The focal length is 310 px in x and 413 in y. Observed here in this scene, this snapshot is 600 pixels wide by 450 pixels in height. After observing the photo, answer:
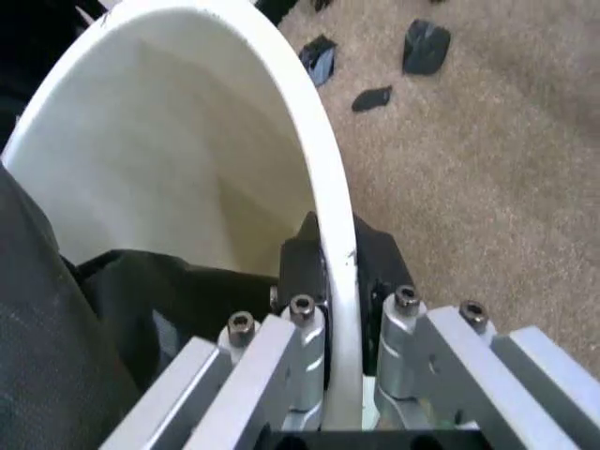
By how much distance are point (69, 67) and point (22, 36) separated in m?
0.191

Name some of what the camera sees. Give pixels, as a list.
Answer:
- trash bin (202, 158)

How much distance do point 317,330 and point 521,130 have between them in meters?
0.372

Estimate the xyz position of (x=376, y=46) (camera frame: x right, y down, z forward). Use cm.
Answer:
(11.6, -19.5, 43.9)

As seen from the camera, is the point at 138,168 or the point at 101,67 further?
the point at 138,168

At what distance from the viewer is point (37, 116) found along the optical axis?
168 millimetres

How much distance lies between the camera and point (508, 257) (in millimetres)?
322

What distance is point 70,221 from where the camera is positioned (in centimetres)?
19.4

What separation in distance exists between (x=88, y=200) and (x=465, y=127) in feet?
1.273

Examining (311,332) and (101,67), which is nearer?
(311,332)

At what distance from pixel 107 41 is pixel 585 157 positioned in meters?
0.427

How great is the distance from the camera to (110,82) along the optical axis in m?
0.173

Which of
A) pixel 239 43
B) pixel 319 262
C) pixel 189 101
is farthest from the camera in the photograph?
pixel 189 101

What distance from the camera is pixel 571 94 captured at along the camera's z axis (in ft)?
1.085

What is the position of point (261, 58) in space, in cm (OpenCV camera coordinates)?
(-1.5, -5.5, 13.2)

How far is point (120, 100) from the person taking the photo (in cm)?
18.0

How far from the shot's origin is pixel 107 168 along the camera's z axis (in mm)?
198

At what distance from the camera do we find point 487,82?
0.370 metres
